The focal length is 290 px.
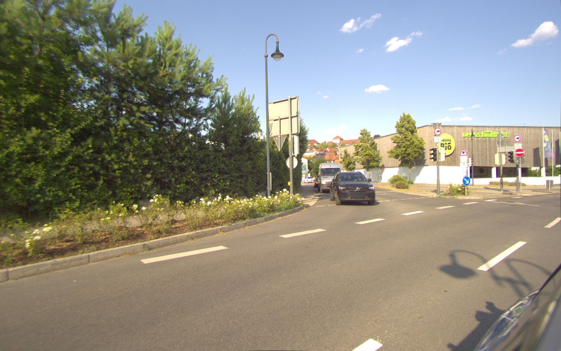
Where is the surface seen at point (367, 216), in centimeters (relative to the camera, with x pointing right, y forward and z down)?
(320, 1020, 148)

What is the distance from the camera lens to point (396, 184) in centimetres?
2622

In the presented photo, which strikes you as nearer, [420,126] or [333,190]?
[333,190]

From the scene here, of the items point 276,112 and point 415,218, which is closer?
point 415,218

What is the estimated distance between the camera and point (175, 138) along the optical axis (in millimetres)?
10442

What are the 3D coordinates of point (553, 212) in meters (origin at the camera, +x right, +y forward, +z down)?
(10.69, 11.19, 1.51)

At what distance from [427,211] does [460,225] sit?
2.84m

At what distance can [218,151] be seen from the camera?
41.6 feet

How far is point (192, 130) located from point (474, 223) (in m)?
9.91

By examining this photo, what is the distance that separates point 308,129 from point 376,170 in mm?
35468

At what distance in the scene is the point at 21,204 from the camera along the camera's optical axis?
690cm

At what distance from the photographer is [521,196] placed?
61.3ft

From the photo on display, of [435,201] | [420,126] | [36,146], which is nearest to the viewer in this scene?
[36,146]

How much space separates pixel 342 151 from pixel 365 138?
1958 cm

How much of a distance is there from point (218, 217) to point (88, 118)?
4.45 meters

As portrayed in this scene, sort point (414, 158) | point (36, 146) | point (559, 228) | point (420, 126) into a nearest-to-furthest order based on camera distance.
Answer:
1. point (36, 146)
2. point (559, 228)
3. point (414, 158)
4. point (420, 126)

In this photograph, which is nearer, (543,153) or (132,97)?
(132,97)

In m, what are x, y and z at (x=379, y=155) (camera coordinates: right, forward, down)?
(19.06, 54.08, -2.99)

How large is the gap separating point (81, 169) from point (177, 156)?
302cm

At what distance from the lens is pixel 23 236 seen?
5.76 metres

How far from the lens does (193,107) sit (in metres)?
10.7

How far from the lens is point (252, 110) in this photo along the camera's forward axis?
15.1 m

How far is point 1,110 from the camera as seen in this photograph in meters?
6.72
